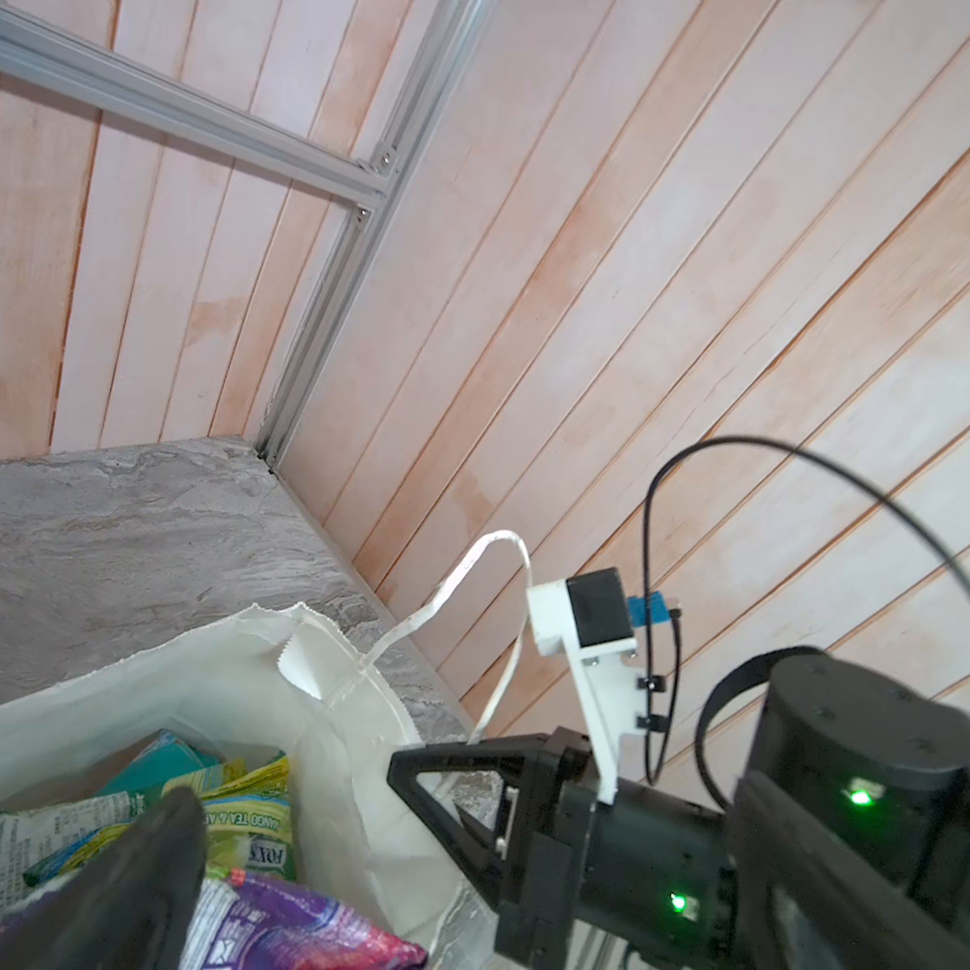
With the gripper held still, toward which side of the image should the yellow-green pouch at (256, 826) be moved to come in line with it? right
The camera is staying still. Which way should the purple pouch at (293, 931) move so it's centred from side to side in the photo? right
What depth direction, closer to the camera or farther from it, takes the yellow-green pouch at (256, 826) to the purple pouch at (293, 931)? closer
